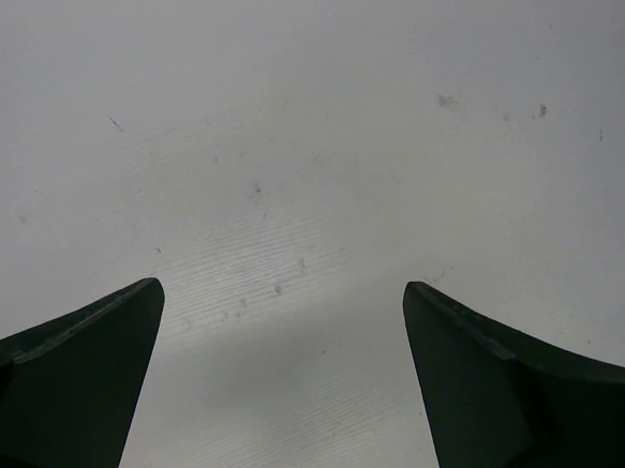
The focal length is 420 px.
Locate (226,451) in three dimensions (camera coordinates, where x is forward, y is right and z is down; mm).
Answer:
(318, -67, 169)

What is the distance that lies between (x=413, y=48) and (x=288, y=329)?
280 mm

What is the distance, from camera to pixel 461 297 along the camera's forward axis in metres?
0.359

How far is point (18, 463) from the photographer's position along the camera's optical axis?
7.2 centimetres

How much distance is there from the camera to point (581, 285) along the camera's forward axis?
14.69 inches

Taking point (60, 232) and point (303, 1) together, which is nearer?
point (60, 232)

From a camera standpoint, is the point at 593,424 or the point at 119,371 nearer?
the point at 593,424

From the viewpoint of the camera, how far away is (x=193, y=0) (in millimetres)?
379

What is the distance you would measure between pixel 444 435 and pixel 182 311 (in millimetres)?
262

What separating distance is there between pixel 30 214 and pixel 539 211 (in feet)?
1.435

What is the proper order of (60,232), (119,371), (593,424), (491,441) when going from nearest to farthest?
(593,424), (491,441), (119,371), (60,232)

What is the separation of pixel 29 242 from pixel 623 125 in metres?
0.541

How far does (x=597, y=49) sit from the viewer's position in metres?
0.418

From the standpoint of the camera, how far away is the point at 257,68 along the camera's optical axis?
37.4 centimetres

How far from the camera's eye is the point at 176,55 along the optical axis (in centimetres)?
36.8

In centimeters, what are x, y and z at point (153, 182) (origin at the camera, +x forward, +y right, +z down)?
(34.7, -13.3, -4.3)

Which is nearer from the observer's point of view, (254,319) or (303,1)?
(254,319)

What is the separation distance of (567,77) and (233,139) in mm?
324

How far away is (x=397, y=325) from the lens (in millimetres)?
349

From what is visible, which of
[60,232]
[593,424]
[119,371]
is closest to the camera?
[593,424]

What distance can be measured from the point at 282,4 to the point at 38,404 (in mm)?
397

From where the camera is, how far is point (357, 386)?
1.107ft

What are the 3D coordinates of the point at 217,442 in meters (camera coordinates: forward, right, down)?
(0.319, -0.074, 0.163)
